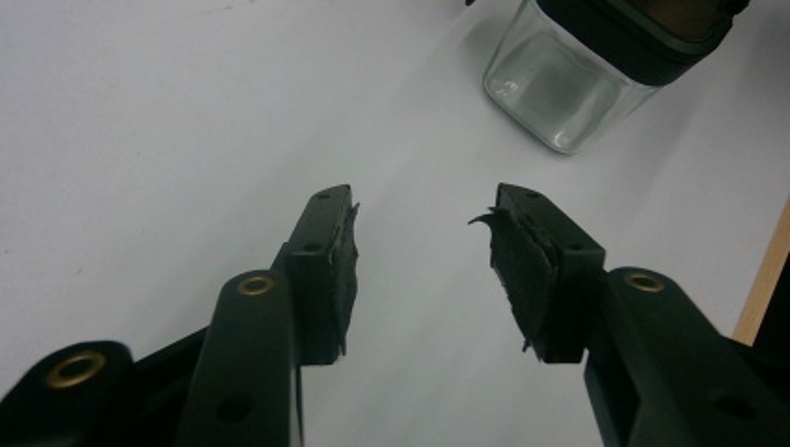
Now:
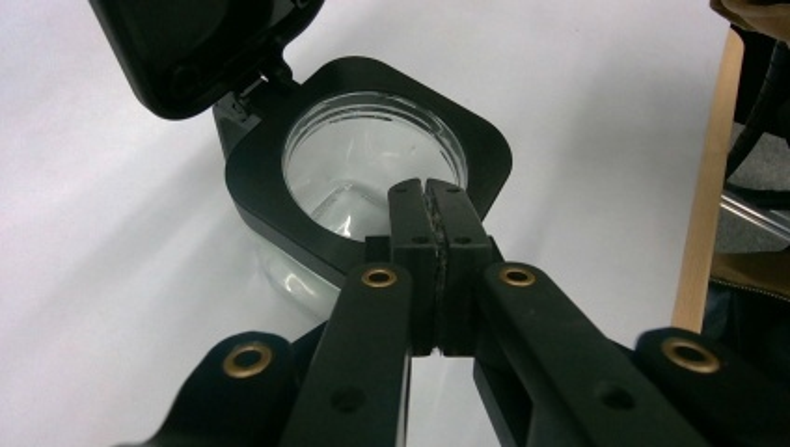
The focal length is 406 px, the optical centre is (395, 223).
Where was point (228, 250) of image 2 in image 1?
[449, 68]
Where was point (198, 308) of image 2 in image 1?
[432, 106]
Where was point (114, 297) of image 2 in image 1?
[370, 88]
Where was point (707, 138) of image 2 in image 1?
out of view
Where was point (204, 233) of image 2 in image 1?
[429, 53]
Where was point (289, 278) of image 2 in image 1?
[507, 91]
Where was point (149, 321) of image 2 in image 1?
[398, 109]
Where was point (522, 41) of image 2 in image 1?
out of view
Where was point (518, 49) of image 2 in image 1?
out of view
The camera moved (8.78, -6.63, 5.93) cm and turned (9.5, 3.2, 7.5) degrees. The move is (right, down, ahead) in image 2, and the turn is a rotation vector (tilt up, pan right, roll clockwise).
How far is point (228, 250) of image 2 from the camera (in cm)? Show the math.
Match in image 1: (449, 68)
Lens distortion: small
Corrected for the turn = (449, 68) rotated by (-9.5, -3.2, -7.5) degrees = (409, 138)
Parallax in x = 409 - 228 = 181 px
Pixels from centre = 409 - 395 = 14 px
Depth = (focal length * move right - pixels from centre * move ahead) / parallax = (406 * 8.78 - 14 * 5.93) / 181 = (3564.68 - 83.02) / 181 = 3481.66 / 181 = 19.2 cm
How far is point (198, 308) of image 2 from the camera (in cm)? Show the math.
Match in image 1: (432, 106)
Lens distortion: small
Corrected for the turn = (432, 106) rotated by (-9.5, -3.2, -7.5) degrees = (398, 174)
Parallax in x = 398 - 198 = 200 px
Pixels from centre = 398 - 395 = 3 px
Depth = (focal length * move right - pixels from centre * move ahead) / parallax = (406 * 8.78 - 3 * 5.93) / 200 = (3564.68 - 17.79) / 200 = 3546.89 / 200 = 17.7 cm
